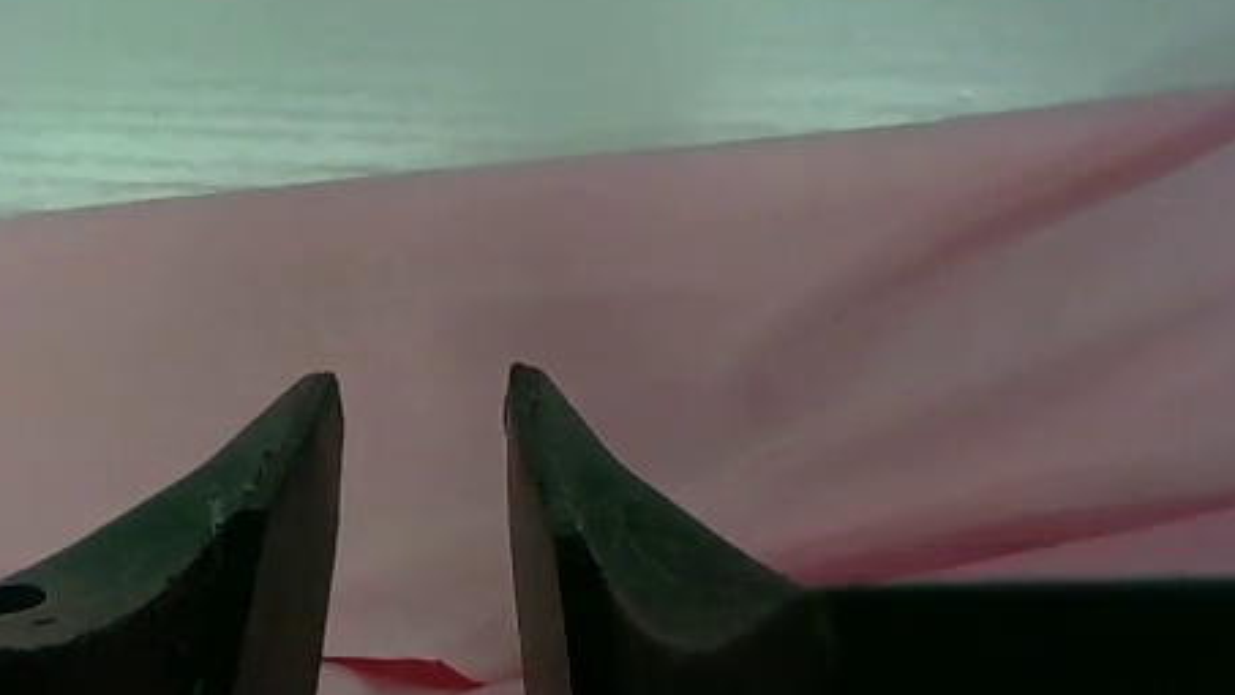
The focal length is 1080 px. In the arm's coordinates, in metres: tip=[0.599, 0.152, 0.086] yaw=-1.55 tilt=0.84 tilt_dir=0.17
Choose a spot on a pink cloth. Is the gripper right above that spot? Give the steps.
Pink cloth: pixel (1010, 344)
Going straight down, the gripper lands at: (471, 347)
Offset right in the picture ≈ 0.090 m
Offset up in the picture ≈ 0.001 m
Picture right, in the arm's axes = (cos(yaw), sin(yaw)) = (cos(-1.55), sin(-1.55)) = (0.021, -1.000)
Picture up, in the arm's axes = (-sin(yaw), cos(yaw)) = (1.000, 0.021)
Move = offset right × picture right + offset up × picture up = 0.090 × (0.021, -1.000) + 0.001 × (1.000, 0.021) = (0.003, -0.090) m
Target = tip + move = (0.599, 0.152) + (0.003, -0.090) = (0.602, 0.062) m
Distance to move = √(0.003² + (-0.090)²) = 0.090 m
Lined up (within 0.02 m)? 0.090 ≥ 0.02, so no
